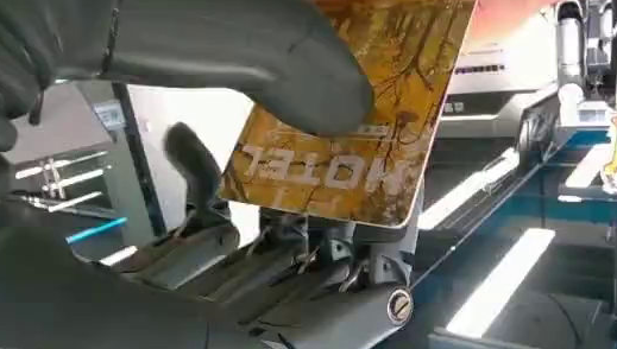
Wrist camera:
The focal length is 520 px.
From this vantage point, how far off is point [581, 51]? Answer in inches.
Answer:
I'd estimate 66.9 in.
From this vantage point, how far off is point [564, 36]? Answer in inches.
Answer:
I'd estimate 67.9 in.
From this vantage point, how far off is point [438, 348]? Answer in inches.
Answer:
I'd estimate 93.7 in.
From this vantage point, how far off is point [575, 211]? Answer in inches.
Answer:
I'd estimate 145.7 in.
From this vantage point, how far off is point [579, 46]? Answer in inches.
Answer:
I'd estimate 67.0 in.
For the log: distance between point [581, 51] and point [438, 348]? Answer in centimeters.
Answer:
The distance is about 147.5 cm.
